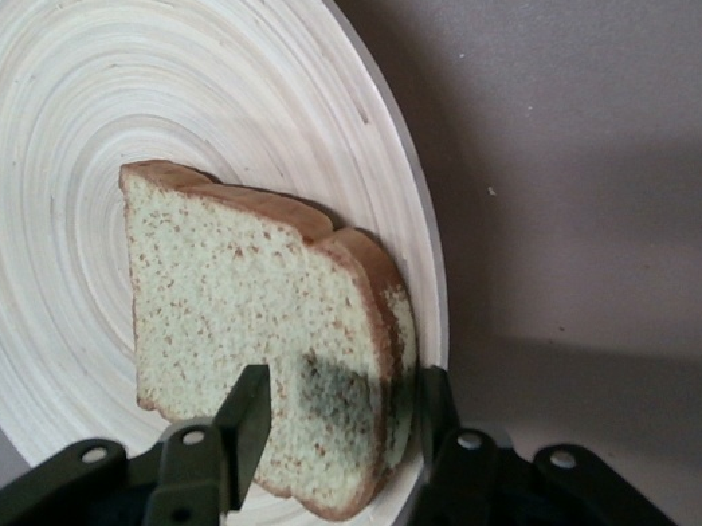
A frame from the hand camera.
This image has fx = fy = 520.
Does the plate near (x=128, y=23) need to move down or up in the image so that it reaches the bread?
Options: down | up
down
What lateral direction should the gripper take to approach the plate near (x=128, y=23)?
Options: right | left
left
would moving the bread left put more distance between it and the gripper?
Options: Yes | No
Yes
Would the fingertips move past the plate near (x=128, y=23) with the gripper advancing 5 inches?
Options: No | Yes
Yes
